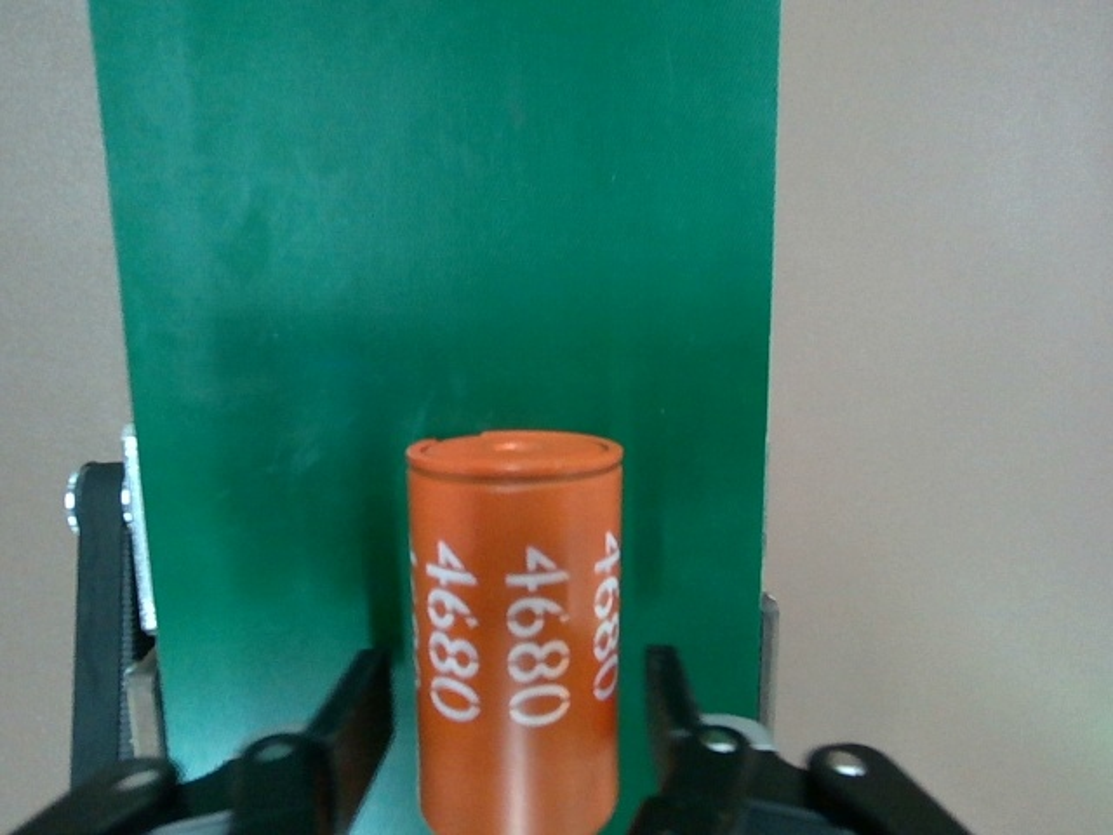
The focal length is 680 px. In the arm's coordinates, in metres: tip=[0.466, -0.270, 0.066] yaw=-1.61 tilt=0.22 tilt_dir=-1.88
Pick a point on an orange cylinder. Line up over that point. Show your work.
Orange cylinder: pixel (515, 512)
Spot straight below the gripper: (519, 680)
Error right in the picture ≈ -0.006 m
Error up in the picture ≈ 0.054 m
Picture right, in the arm's axes = (cos(yaw), sin(yaw)) = (cos(-1.61), sin(-1.61)) = (-0.039, -0.999)
Picture up, in the arm's axes = (-sin(yaw), cos(yaw)) = (0.999, -0.039)
Move = error right · picture right + error up · picture up = -0.006 · (-0.039, -0.999) + 0.054 · (0.999, -0.039) = (0.054, 0.004) m
New position = tip + move = (0.466, -0.270) + (0.054, 0.004) = (0.520, -0.266) m
Length of the move = √(0.054² + 0.004²) = 0.054 m
Lined up before moving (within 0.02 m)? 0.054 ≥ 0.02, so no
